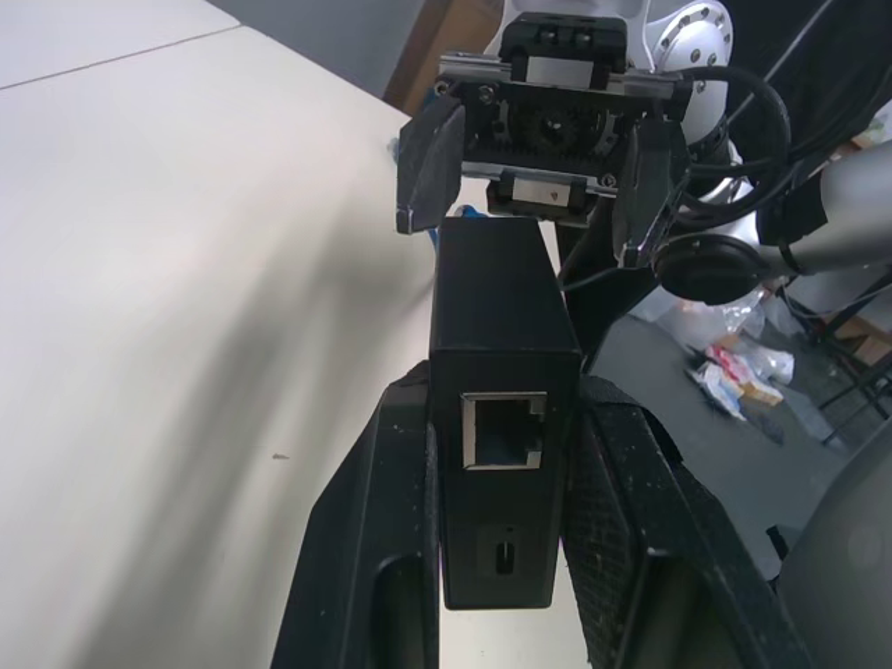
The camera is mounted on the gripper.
1. Need to know how long the small black box is before moving on.
2.9 inches
2. Grasp planning: width of the small black box?
0.8 inches
3. Estimate the distance between the camera and the small black box.
2.9 inches
